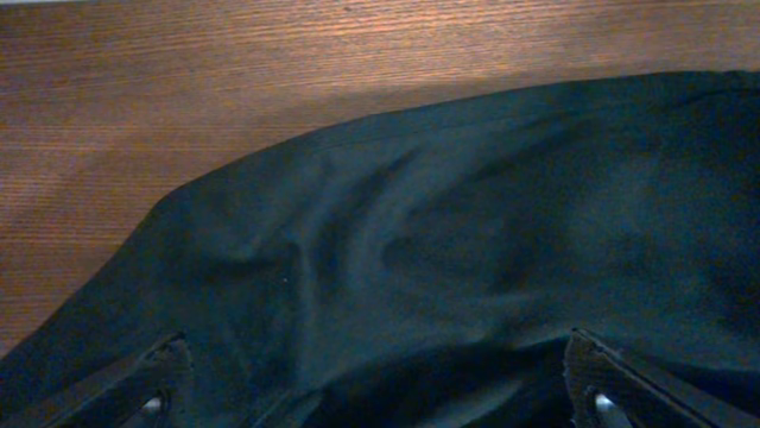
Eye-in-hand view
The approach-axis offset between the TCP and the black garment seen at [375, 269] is 0.11m.
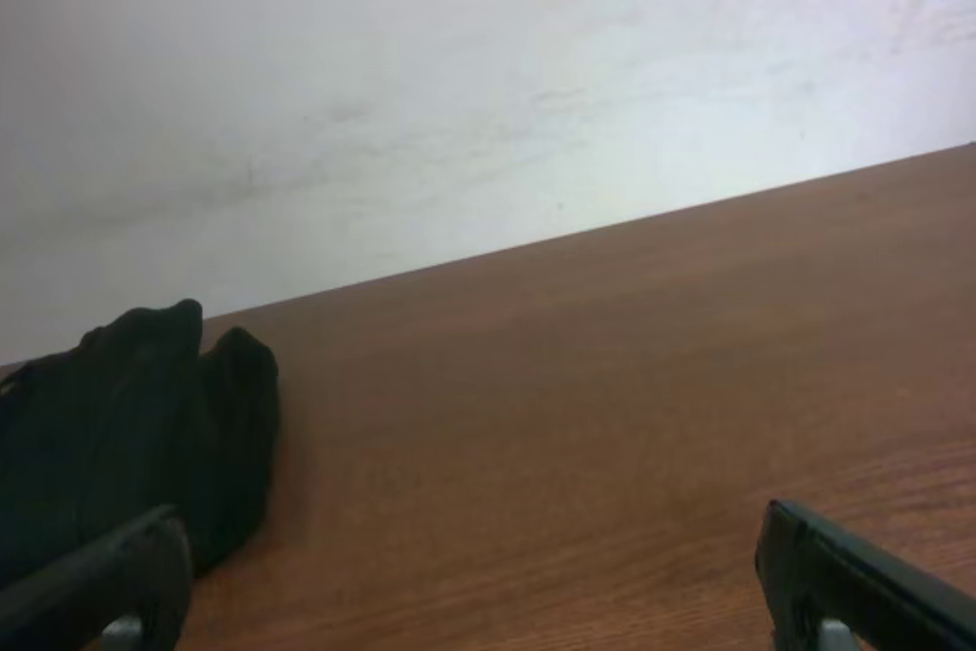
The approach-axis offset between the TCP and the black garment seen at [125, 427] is 0.19m.
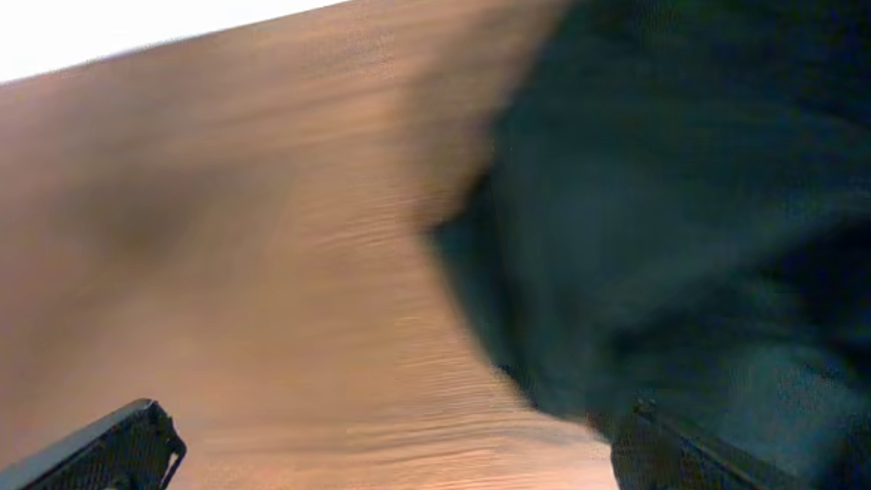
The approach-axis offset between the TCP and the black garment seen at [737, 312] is 0.13m.
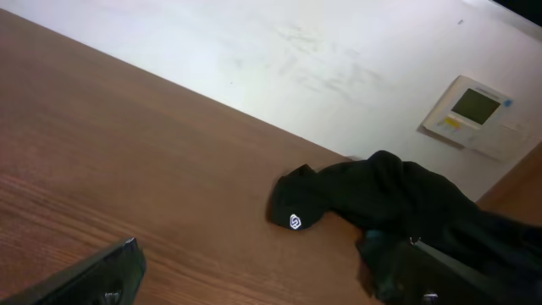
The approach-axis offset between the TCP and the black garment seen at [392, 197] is 0.30m.
